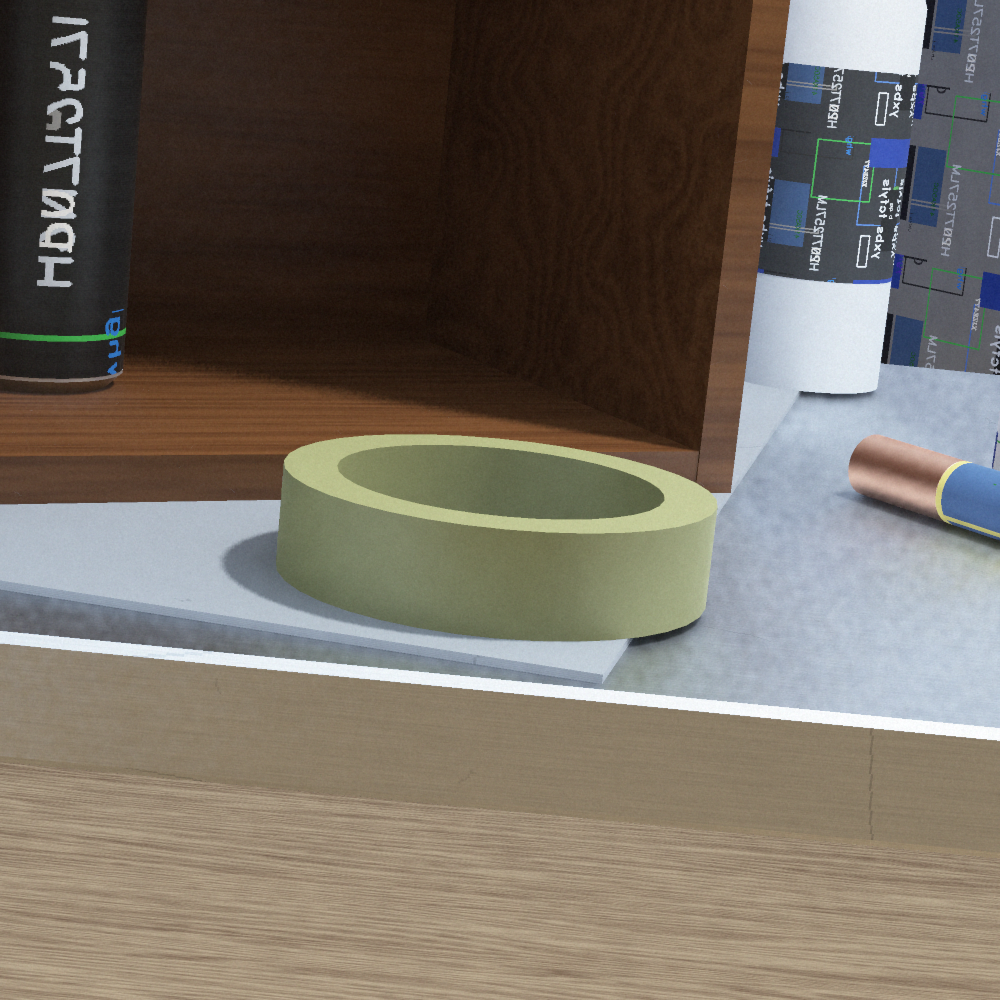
The offset in depth of point <513, 947> relative to the battery located at <928, 483> is 153.3 centimeters.
From the lens, point <47, 144> is about 66.8 centimeters away.
The distance from the camera to point <481, 494> is 61.6 centimeters.
Seen from the camera, point <392, 55> lies at a depth of 81.9 centimeters.
The photo places point <457, 259> at a depth of 82.7 centimeters.
A string stretched from the battery located at <928, 483> to point <513, 947> would measure 159.0 centimeters.
